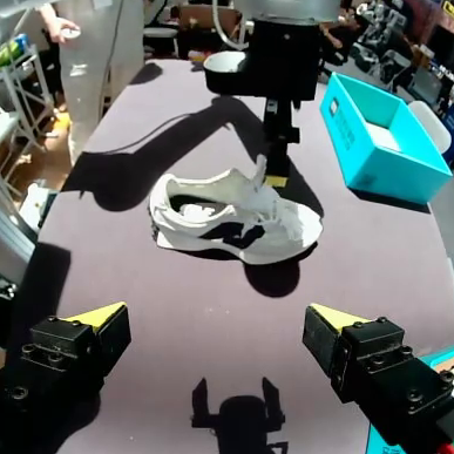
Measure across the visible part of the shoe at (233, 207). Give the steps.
True size: about 14.8 cm
Endpoints: (227, 171), (243, 260)
Size in the image = sqrt((243 - 227)^2 + (260 - 171)^2) = 90 px
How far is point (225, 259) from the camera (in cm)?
41.1
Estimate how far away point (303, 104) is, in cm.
72.3
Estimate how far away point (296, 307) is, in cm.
37.5
